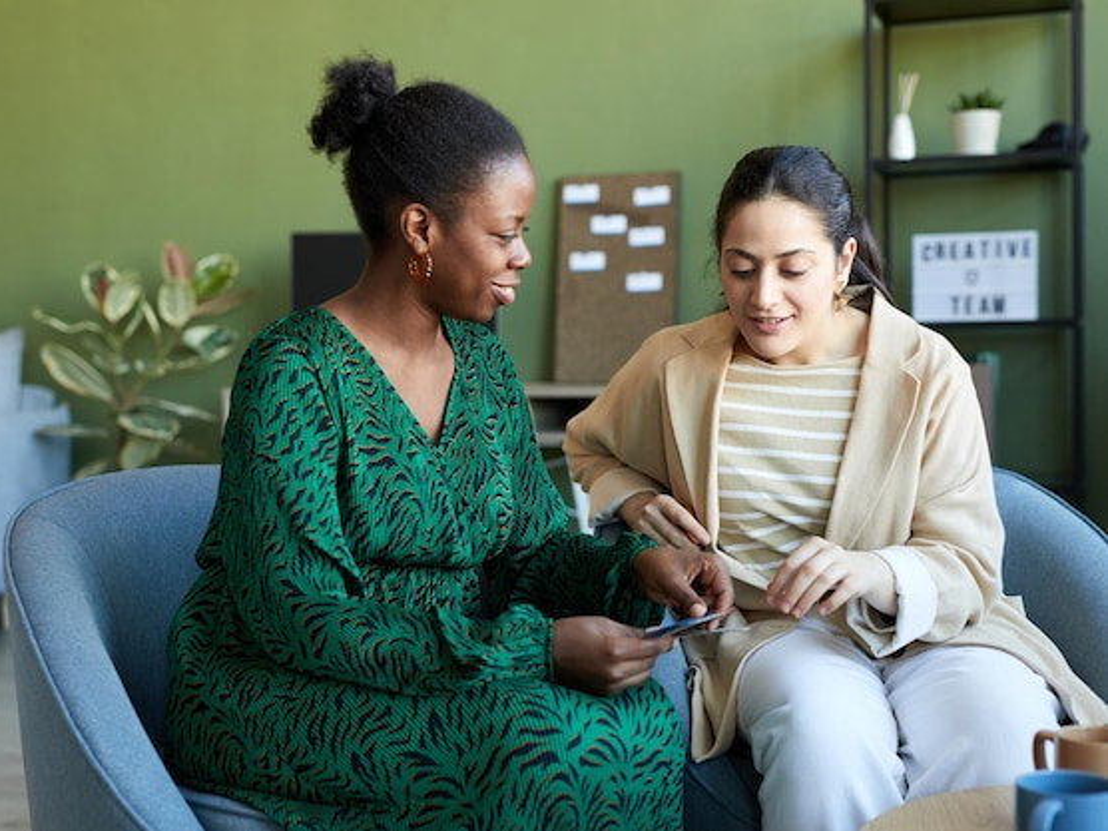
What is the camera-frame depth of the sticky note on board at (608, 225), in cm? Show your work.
Edge pixels: (589, 224), (627, 224)
True span across the view ≈ 13.0 cm
Apparent span = 627 - 589 = 38 px
Focal length ≈ 1590 px
Distance = focal length * true span / apparent span = 1590 * 13.0 / 38 = 543.9 cm
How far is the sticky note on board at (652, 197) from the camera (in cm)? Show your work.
Edge pixels: (632, 197), (671, 194)
True span across the view ≈ 13.1 cm
Apparent span = sqrt((671 - 632)^2 + (197 - 194)^2) = 39 px
Distance = focal length * true span / apparent span = 1590 * 13.1 / 39 = 534.1 cm
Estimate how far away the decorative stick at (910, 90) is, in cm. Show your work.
Edge pixels: (907, 72), (907, 112)
True span across the view ≈ 12.2 cm
Apparent span = 112 - 72 = 40 px
Distance = focal length * true span / apparent span = 1590 * 12.2 / 40 = 484.9 cm
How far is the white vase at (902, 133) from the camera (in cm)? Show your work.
Edge pixels: (902, 112), (902, 160)
True span across the view ≈ 14.4 cm
Apparent span = 160 - 112 = 48 px
Distance = focal length * true span / apparent span = 1590 * 14.4 / 48 = 477.0 cm
